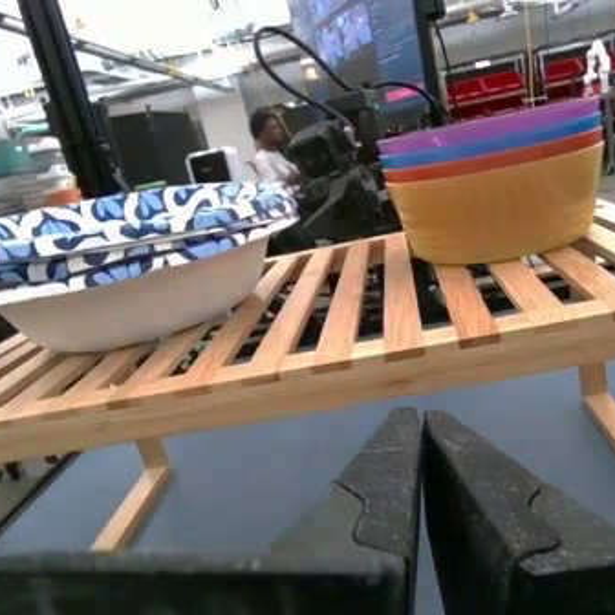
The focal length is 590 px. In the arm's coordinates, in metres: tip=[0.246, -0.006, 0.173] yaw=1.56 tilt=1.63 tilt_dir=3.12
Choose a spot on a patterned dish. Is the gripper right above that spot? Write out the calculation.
Patterned dish: at (63, 235)
Spot straight below the gripper: below the image
Gap right in the image ≈ -0.139 m
Gap up in the image ≈ 0.157 m
Image right, in the arm's axes = (cos(yaw), sin(yaw)) = (cos(1.56), sin(1.56)) = (0.011, 1.000)
Image up, in the arm's axes = (-sin(yaw), cos(yaw)) = (-1.000, 0.011)
Move = gap right × image right + gap up × image up = -0.139 × (0.011, 1.000) + 0.157 × (-1.000, 0.011) = (-0.159, -0.137) m
New position = tip + move = (0.246, -0.006) + (-0.159, -0.137) = (0.087, -0.143) m
Distance to move = √((-0.159)² + (-0.137)²) = 0.210 m
Lined up (within 0.02 m)? 0.210 ≥ 0.02, so no
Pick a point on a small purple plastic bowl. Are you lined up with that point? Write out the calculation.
Small purple plastic bowl: at (568, 110)
Spot straight below the gripper: below the image
Gap right in the image ≈ 0.091 m
Gap up in the image ≈ 0.189 m
Image right, in the arm's axes = (cos(yaw), sin(yaw)) = (cos(1.56), sin(1.56)) = (0.011, 1.000)
Image up, in the arm's axes = (-sin(yaw), cos(yaw)) = (-1.000, 0.011)
Move = gap right × image right + gap up × image up = 0.091 × (0.011, 1.000) + 0.189 × (-1.000, 0.011) = (-0.188, 0.093) m
New position = tip + move = (0.246, -0.006) + (-0.188, 0.093) = (0.058, 0.087) m
Distance to move = √((-0.188)² + 0.093²) = 0.210 m
Lined up (within 0.02 m)? 0.210 ≥ 0.02, so no
